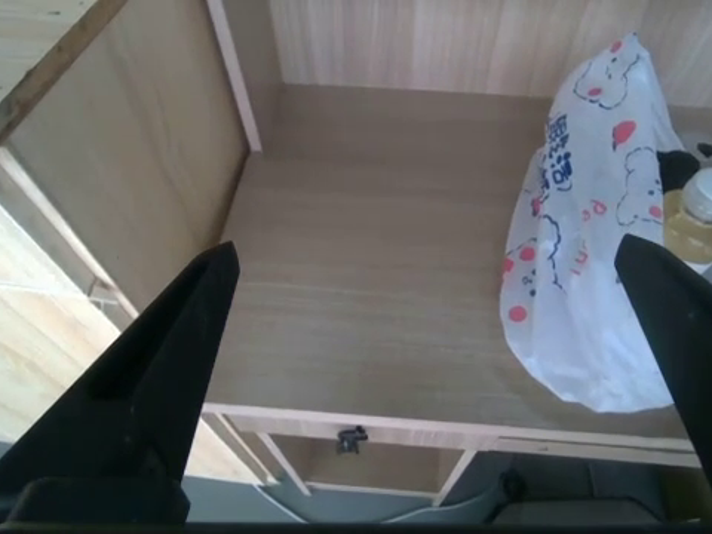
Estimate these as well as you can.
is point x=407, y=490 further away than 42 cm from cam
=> Yep
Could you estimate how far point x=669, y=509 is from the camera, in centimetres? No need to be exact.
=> 99 cm
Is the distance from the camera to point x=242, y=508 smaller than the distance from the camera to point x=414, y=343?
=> Nope
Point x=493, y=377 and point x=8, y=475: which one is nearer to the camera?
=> Point x=8, y=475
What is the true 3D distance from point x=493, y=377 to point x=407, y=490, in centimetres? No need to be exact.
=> 60 cm
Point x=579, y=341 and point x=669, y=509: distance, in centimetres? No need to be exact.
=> 87 cm
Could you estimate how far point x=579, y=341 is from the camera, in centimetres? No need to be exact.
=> 41 cm
